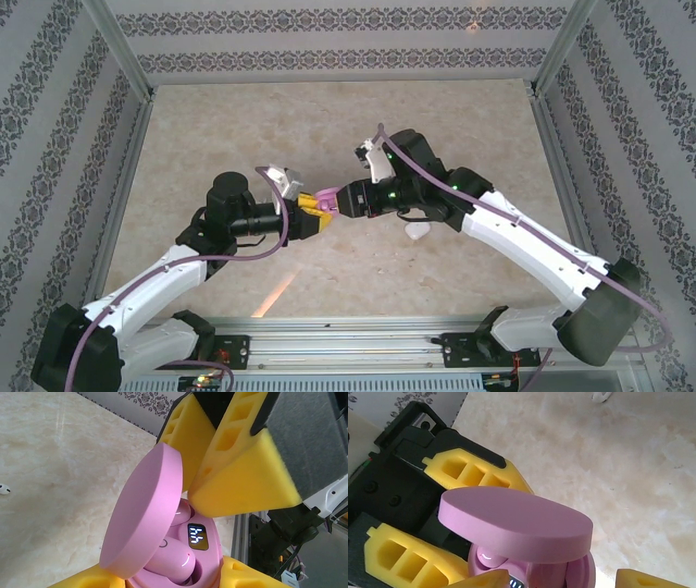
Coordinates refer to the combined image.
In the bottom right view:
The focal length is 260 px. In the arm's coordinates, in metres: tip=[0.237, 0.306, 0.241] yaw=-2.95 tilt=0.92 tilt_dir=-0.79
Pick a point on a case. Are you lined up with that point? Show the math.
Case: at (578, 586)
Spot straight below the gripper: (563, 581)
Offset right in the image ≈ 0.005 m
Offset up in the image ≈ -0.002 m
Image right, in the arm's axes = (cos(yaw), sin(yaw)) = (cos(-2.95), sin(-2.95)) = (-0.982, -0.190)
Image up, in the arm's axes = (-sin(yaw), cos(yaw)) = (0.190, -0.982)
Move = offset right * image right + offset up * image up = 0.005 * (-0.982, -0.190) + (-0.002) * (0.190, -0.982) = (-0.005, 0.001) m
Goal = tip + move = (0.237, 0.306) + (-0.005, 0.001) = (0.232, 0.307) m
Distance to move = sqrt((-0.005)^2 + 0.001^2) = 0.005 m
Lined up (within 0.02 m)? 0.005 < 0.02, so yes
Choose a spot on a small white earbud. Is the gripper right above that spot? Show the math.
Small white earbud: at (600, 395)
Spot straight below the gripper: (563, 581)
Offset right in the image ≈ -0.091 m, ignoring height (the point only appears right of the landing spot because of the viewpoint)
Offset up in the image ≈ 0.231 m
Image right, in the arm's axes = (cos(yaw), sin(yaw)) = (cos(-2.95), sin(-2.95)) = (-0.982, -0.190)
Image up, in the arm's axes = (-sin(yaw), cos(yaw)) = (0.190, -0.982)
Move = offset right * image right + offset up * image up = -0.091 * (-0.982, -0.190) + 0.231 * (0.190, -0.982) = (0.133, -0.210) m
Goal = tip + move = (0.237, 0.306) + (0.133, -0.210) = (0.370, 0.096) m
Distance to move = sqrt(0.133^2 + (-0.210)^2) = 0.249 m
Lined up (within 0.02 m)? 0.249 >= 0.02, so no
